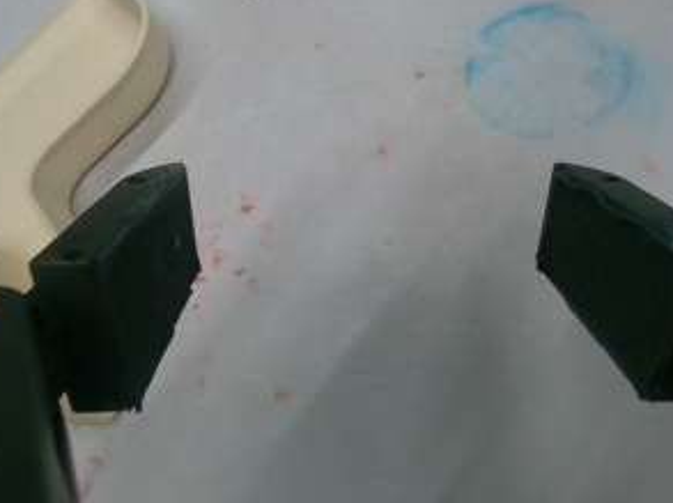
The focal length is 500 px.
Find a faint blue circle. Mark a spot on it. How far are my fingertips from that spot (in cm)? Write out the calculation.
Where the fingertips would meet: at (364, 206), depth ≈ 10.8 cm
Faint blue circle: at (547, 67), depth ≈ 14.6 cm
Forward = object depth − fingertip depth = 14.6 − 10.8 = 3.8 cm
Right of the fingertips ≈ 5.6 cm
Down from the fingertips ≈ -4.2 cm
Straight-line distance = √(forward² + right² + down²) = √(3.8² + 5.6² + (-4.2)²) = 8.0 cm
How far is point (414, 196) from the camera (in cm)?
14.2
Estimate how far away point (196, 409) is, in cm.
13.5
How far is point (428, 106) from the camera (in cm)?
15.3
